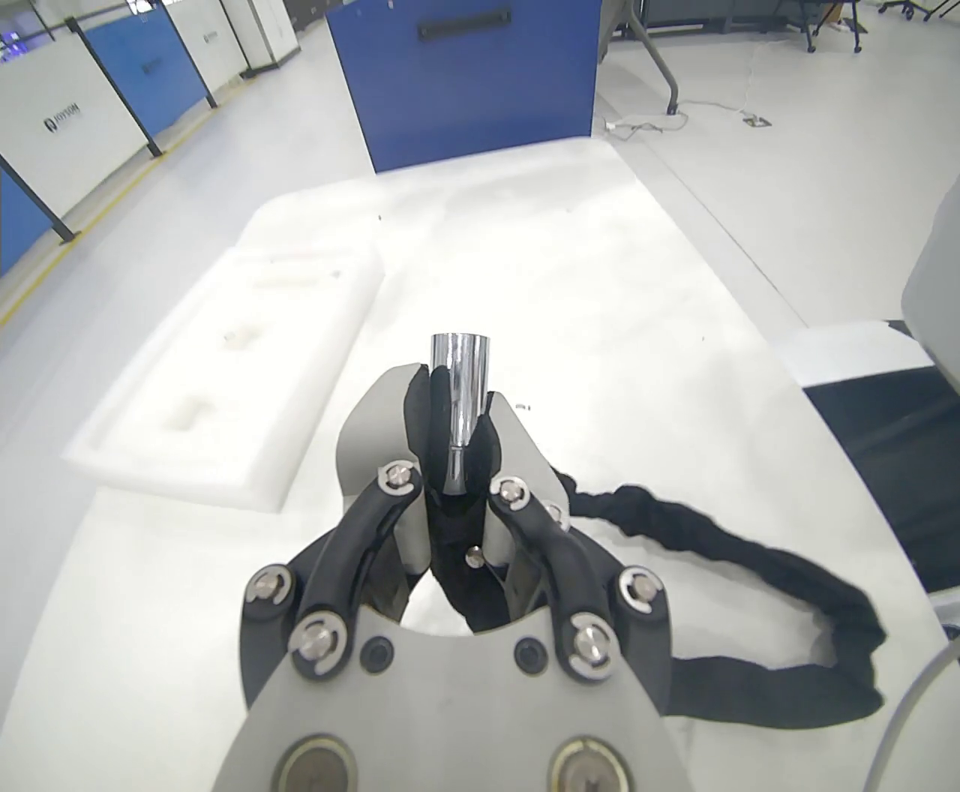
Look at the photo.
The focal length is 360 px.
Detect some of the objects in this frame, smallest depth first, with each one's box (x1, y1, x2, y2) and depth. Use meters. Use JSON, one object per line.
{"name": "white foam block", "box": [65, 247, 382, 511], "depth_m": 0.301}
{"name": "blue partition panel", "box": [328, 0, 601, 171], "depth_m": 0.559}
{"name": "blue partition panel", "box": [86, 10, 206, 135], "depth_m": 2.970}
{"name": "white partition panel", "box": [168, 0, 248, 91], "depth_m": 3.709}
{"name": "white partition panel", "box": [224, 0, 275, 69], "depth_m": 4.136}
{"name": "white partition panel", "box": [252, 0, 298, 62], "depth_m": 4.487}

